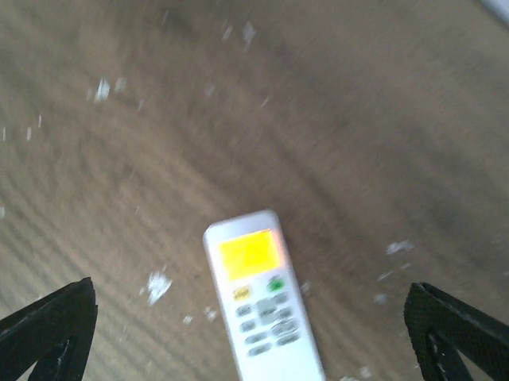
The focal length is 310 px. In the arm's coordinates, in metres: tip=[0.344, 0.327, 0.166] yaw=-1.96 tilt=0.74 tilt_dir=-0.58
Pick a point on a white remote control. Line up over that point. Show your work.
White remote control: pixel (257, 286)
Going straight down, the gripper lands at: (225, 291)
Error right in the image ≈ 0.022 m
Error up in the image ≈ 0.004 m
Image right, in the arm's axes = (cos(yaw), sin(yaw)) = (cos(-1.96), sin(-1.96)) = (-0.379, -0.925)
Image up, in the arm's axes = (-sin(yaw), cos(yaw)) = (0.925, -0.379)
Move = error right × image right + error up × image up = 0.022 × (-0.379, -0.925) + 0.004 × (0.925, -0.379) = (-0.005, -0.022) m
Goal = tip + move = (0.344, 0.327) + (-0.005, -0.022) = (0.339, 0.305) m
Distance to move = √((-0.005)² + (-0.022)²) = 0.023 m
Lined up before the move (within 0.02 m)? 0.023 ≥ 0.02, so no
